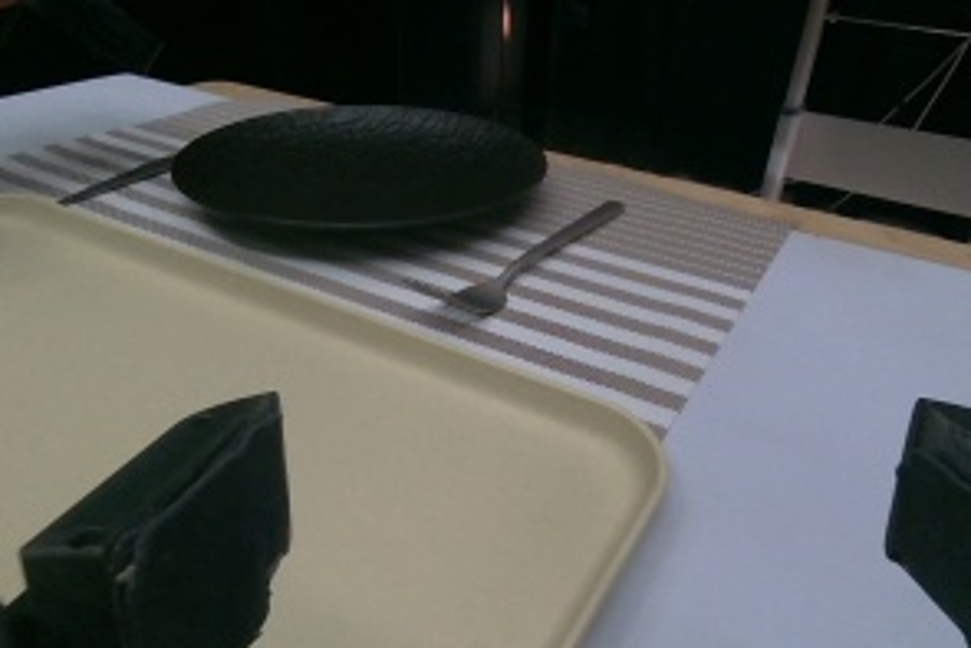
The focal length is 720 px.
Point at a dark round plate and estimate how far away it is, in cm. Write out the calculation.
Position in the image: (350, 169)
Endpoints: (172, 167), (544, 167)
Size in the image = 544 - 172 = 372 px
True size ≈ 20.4 cm
Distance = focal length × true size / size in the image = 720 × 20.4 / 372 = 39.5 cm
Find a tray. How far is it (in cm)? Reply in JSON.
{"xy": [34, 333], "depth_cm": 28.1}
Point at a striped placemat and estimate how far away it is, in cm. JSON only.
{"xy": [620, 314], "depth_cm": 32.2}
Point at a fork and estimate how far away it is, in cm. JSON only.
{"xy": [478, 300], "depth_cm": 32.2}
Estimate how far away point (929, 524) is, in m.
0.085
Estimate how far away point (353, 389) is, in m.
0.262
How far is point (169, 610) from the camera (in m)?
0.067
